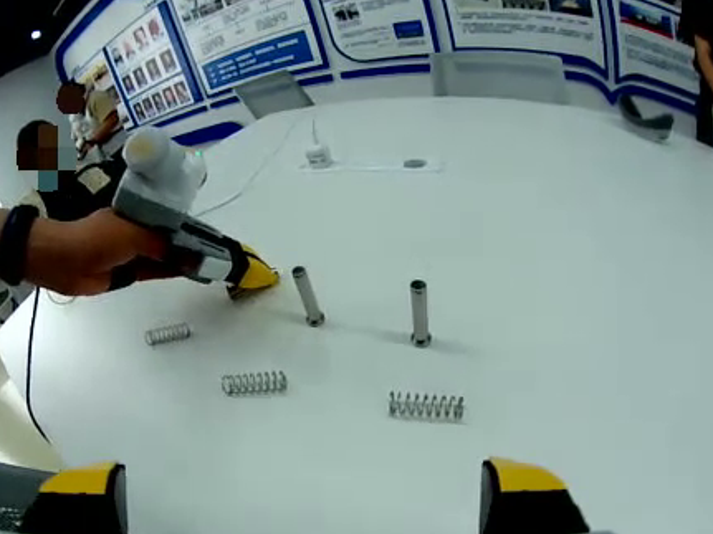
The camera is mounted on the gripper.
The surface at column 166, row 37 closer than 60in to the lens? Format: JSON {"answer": false}
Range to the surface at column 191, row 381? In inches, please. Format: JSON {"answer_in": 10.6}
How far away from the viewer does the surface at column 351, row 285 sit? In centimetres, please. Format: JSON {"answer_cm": 33.6}
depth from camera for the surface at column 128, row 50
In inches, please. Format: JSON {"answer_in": 93.3}
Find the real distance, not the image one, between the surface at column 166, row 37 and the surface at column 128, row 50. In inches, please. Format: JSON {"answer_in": 23.7}
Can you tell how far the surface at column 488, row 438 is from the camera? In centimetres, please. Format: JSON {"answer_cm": 19.3}
